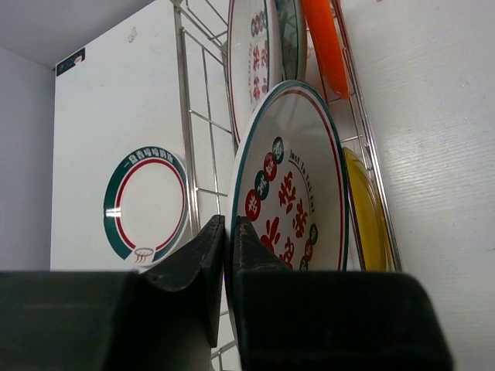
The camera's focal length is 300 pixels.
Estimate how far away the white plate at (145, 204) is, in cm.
50.9
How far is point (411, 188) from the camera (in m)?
0.337
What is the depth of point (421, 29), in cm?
35.6
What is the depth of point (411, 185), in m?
0.337
